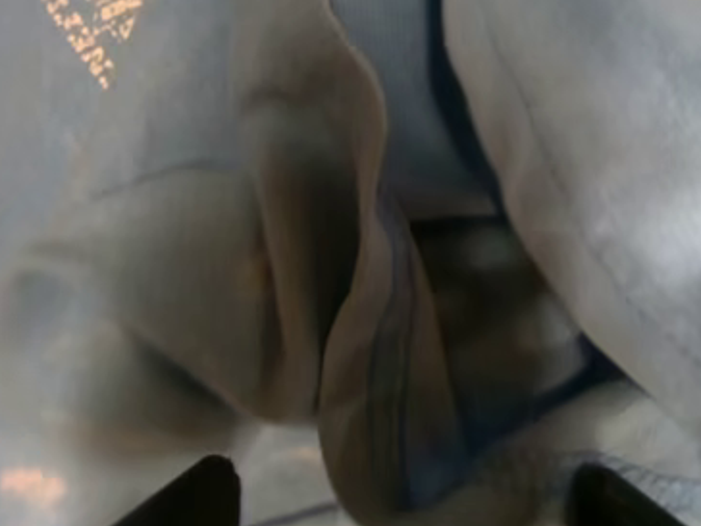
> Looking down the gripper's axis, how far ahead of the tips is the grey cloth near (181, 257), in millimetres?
About 25 millimetres.
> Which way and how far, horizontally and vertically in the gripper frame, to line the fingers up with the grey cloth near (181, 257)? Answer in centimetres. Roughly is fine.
The in-plane displacement from the gripper axis to the grey cloth near (181, 257) amounts to 4 centimetres to the left and 3 centimetres up.
